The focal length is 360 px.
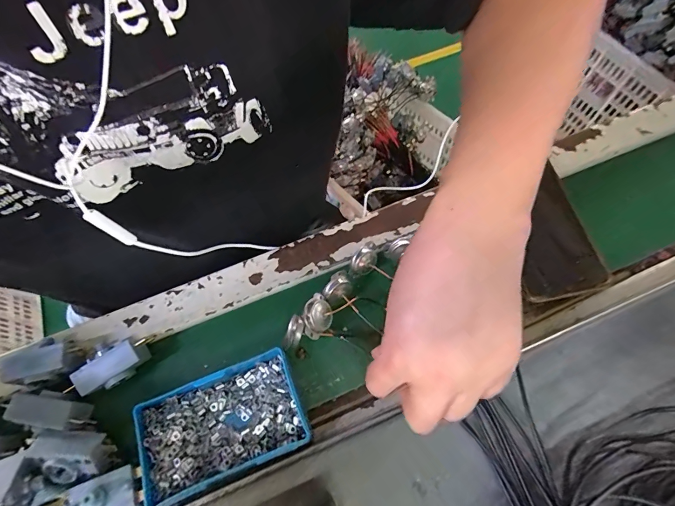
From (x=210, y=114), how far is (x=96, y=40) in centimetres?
6.4

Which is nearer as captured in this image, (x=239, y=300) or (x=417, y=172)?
(x=239, y=300)

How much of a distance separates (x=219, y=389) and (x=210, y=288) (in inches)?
3.45

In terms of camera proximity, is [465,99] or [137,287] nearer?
[465,99]

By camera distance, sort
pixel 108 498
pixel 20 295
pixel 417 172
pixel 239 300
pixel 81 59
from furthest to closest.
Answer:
pixel 20 295 > pixel 417 172 > pixel 239 300 > pixel 108 498 > pixel 81 59

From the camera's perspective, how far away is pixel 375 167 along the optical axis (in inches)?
35.90

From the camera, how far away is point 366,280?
0.338 m

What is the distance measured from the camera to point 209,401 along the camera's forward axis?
27.6 centimetres

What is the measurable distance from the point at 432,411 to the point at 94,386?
0.247 m

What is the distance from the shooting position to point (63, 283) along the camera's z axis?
0.316 metres

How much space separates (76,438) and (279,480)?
148 mm

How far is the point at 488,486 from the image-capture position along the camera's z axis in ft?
0.757

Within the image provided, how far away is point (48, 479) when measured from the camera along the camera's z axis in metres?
0.246

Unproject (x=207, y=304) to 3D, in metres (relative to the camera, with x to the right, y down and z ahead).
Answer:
(-0.113, 0.045, 0.314)

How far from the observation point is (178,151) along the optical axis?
0.231 meters

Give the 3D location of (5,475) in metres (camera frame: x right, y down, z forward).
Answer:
(-0.224, 0.150, 0.243)

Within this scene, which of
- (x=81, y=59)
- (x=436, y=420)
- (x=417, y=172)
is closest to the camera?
(x=81, y=59)

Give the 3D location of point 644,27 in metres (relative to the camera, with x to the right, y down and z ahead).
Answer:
(0.582, -0.428, 0.684)

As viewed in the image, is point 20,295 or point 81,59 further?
point 20,295

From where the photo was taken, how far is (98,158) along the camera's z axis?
216 mm

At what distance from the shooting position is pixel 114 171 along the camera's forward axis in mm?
228

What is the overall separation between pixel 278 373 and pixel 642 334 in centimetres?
28.0

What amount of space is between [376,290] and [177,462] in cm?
20.4
